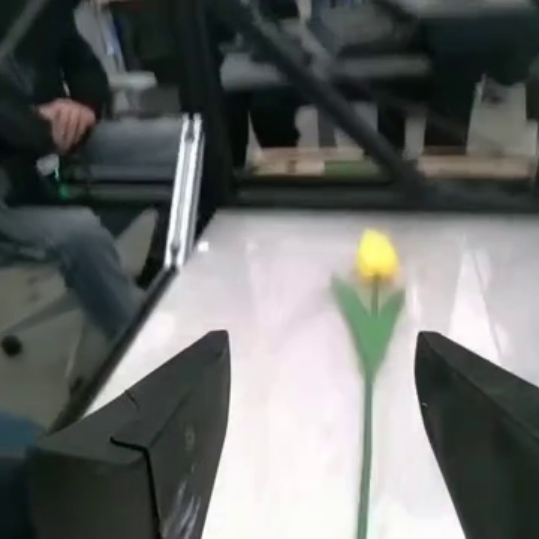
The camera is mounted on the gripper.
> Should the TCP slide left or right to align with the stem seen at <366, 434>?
right
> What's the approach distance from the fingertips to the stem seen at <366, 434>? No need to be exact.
137mm
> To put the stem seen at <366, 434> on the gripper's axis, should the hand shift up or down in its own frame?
down
